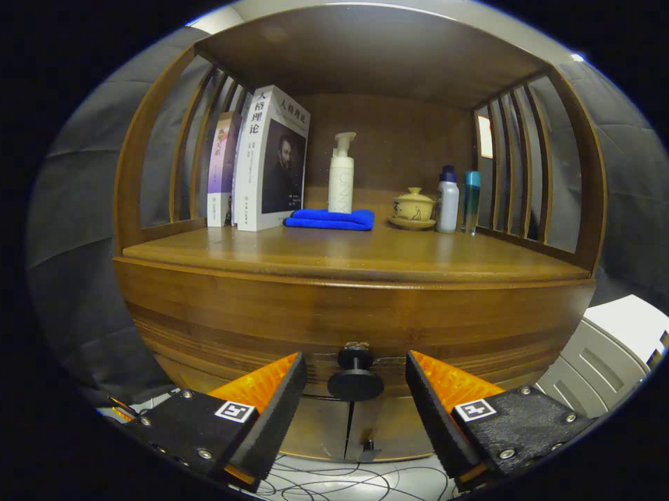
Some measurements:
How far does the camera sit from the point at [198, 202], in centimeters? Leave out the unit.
31.8
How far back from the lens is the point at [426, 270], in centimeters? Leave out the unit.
14.9
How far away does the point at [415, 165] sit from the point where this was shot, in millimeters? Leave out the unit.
453
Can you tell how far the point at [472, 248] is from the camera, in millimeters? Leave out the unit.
241
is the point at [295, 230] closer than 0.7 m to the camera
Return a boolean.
true
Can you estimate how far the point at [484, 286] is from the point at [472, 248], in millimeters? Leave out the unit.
122
